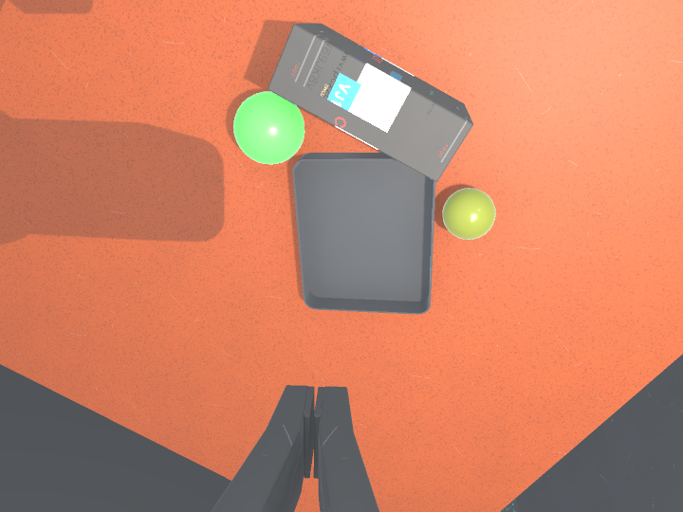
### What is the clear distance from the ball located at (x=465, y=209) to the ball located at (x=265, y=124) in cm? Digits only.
12.8

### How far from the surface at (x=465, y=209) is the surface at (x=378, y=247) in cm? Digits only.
9.8

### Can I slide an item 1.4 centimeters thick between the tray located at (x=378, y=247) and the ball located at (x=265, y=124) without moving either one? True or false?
false

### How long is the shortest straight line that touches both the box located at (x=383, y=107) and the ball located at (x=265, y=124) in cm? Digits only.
1.4

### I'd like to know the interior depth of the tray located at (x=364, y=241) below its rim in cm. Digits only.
2.1

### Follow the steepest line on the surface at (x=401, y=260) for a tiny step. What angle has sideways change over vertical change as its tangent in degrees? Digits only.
90

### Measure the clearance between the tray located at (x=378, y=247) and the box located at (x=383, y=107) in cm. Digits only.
0.4

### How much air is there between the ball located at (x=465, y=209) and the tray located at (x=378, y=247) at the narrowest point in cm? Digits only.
0.7

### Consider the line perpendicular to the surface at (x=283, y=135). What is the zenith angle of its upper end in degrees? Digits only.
39

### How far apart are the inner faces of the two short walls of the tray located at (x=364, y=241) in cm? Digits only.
14.3

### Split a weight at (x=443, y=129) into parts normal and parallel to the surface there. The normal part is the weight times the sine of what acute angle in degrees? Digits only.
90

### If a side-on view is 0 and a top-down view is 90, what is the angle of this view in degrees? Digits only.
63

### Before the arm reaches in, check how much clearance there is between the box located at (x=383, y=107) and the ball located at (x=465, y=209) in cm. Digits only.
3.4

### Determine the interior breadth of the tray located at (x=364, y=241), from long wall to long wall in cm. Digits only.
11.6

